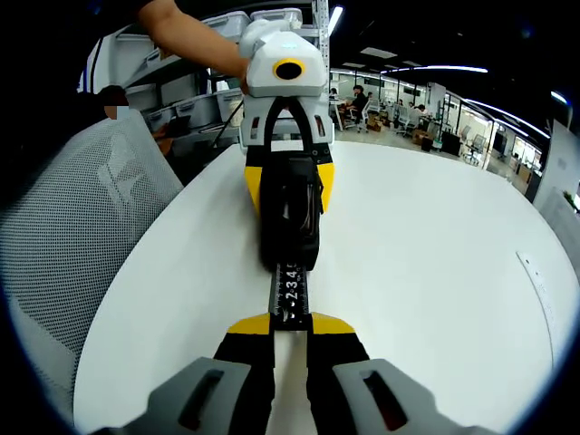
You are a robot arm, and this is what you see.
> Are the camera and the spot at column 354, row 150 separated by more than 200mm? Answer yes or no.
yes
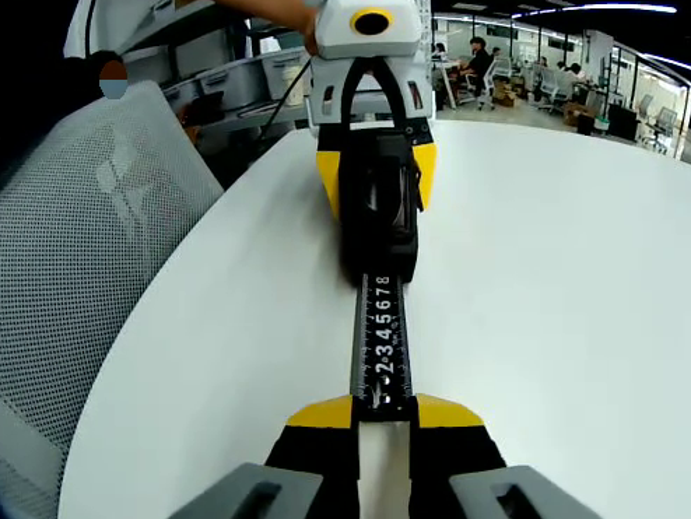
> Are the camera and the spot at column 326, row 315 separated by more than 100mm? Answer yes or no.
yes
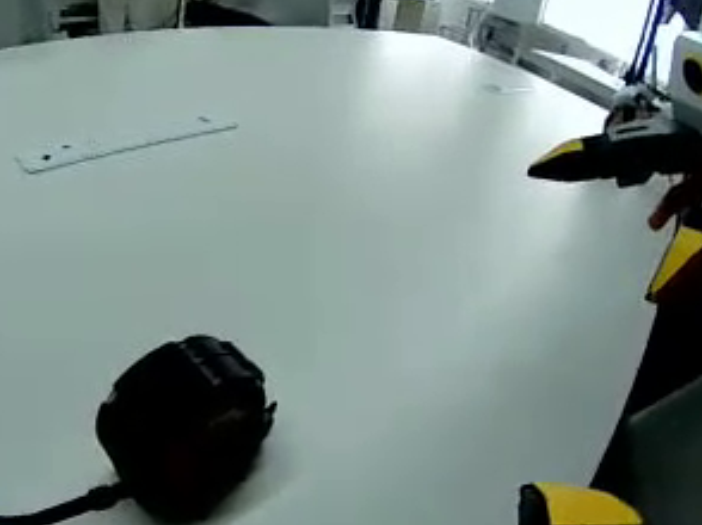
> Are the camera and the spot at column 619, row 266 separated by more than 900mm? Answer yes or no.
no
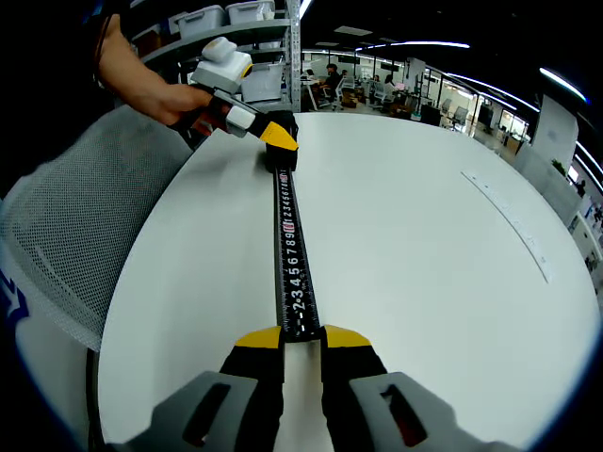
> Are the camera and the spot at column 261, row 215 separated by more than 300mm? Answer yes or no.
no
